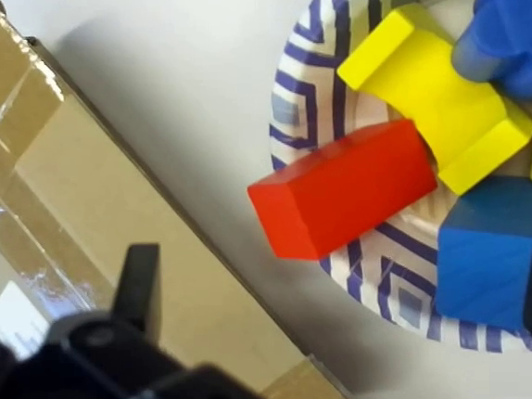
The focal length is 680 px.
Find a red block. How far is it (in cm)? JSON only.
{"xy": [348, 191], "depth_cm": 23.0}
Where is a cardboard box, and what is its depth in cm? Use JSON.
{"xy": [134, 199], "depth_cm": 27.1}
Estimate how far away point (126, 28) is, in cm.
32.1
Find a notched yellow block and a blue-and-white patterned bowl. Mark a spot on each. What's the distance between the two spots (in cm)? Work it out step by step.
Notched yellow block: at (438, 97), depth ≈ 22.6 cm
Blue-and-white patterned bowl: at (301, 108), depth ≈ 24.8 cm
Gap across the image ≈ 4.3 cm
Depth gap = 24.8 - 22.6 = 2.2 cm
Straight-line distance = sqrt(gap across the image^2 + depth gap^2) = sqrt(4.3^2 + 2.2^2) = 4.8 cm
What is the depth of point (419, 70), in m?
0.23
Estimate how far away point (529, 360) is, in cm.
27.3
